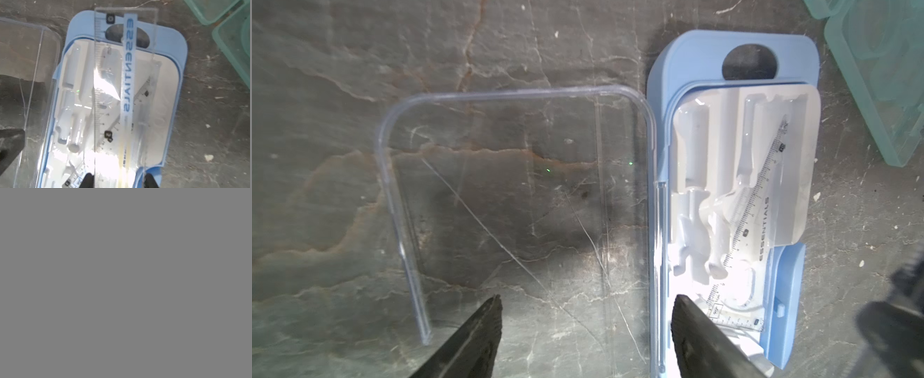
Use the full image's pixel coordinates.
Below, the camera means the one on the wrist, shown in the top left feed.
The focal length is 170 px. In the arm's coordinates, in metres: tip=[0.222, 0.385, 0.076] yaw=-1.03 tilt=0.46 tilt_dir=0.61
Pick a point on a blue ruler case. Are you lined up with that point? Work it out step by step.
Blue ruler case: pixel (173, 41)
Spot straight below the gripper: (124, 148)
Error right in the picture ≈ 0.041 m
Error up in the picture ≈ 0.083 m
Picture right, in the arm's axes = (cos(yaw), sin(yaw)) = (cos(-1.03), sin(-1.03)) = (0.515, -0.857)
Picture up, in the arm's axes = (-sin(yaw), cos(yaw)) = (0.857, 0.515)
Move = error right · picture right + error up · picture up = 0.041 · (0.515, -0.857) + 0.083 · (0.857, 0.515) = (0.092, 0.008) m
Target = tip + move = (0.222, 0.385) + (0.092, 0.008) = (0.314, 0.393) m
Distance to move = √(0.092² + 0.008²) = 0.092 m
Lined up (within 0.02 m)? 0.092 ≥ 0.02, so no
